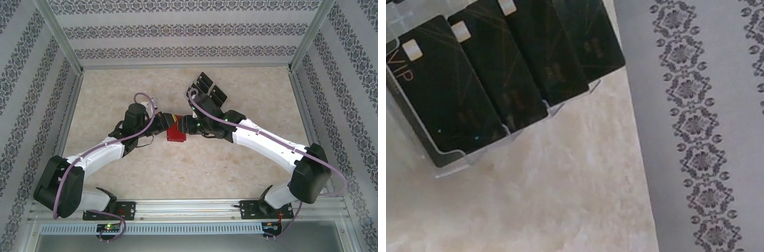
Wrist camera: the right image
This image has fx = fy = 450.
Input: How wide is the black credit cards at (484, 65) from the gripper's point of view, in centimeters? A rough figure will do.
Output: About 3 centimeters.
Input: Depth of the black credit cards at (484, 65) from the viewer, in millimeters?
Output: About 289 millimeters.
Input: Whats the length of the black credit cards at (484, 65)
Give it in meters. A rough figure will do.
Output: About 0.08 meters.
